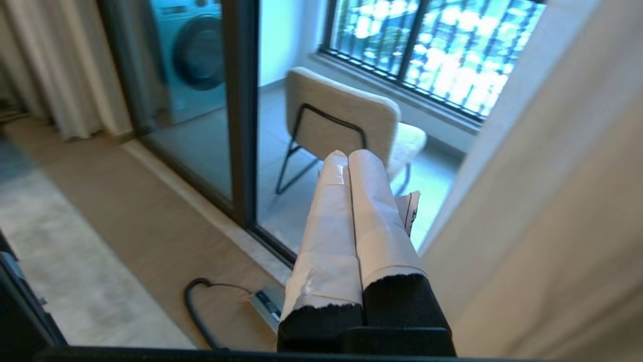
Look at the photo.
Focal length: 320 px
- the depth at the surface at 417,111 in m? Round it.
- Maybe 2.4 meters.
- What distance is there between the surface at 402,102 and the surface at 203,324 in m? Round it.
- Somewhere around 2.0 meters.
- Which is farther from the spot the photo was taken from, the surface at 402,102 or the surface at 203,324?
- I think the surface at 402,102.
- the surface at 374,74 or the surface at 484,268 nearer to camera
- the surface at 484,268
- how far away is the surface at 229,303 from the camera in this shot
(Unit: m) Round it.
- Close to 1.4 meters.
- Tell me how far into the scene the surface at 454,81 sits, measured from the camera. (Unit: m) Round it.
- Its depth is about 2.3 meters.
